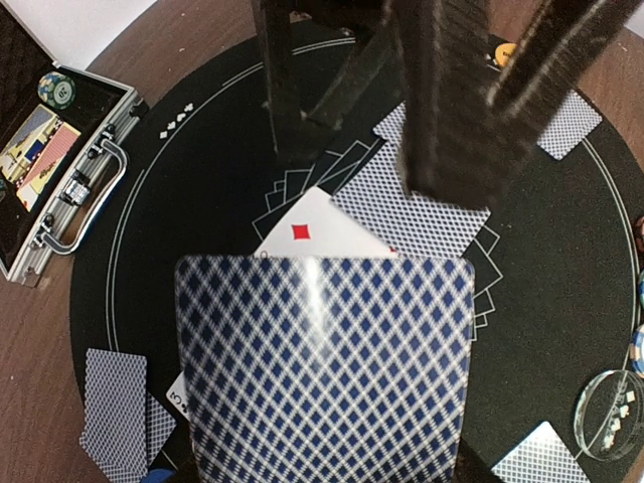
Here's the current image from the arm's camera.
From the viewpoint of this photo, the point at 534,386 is 17 centimeters away.
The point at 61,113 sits 28 centimeters from the camera.
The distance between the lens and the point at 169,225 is 23 centimeters.
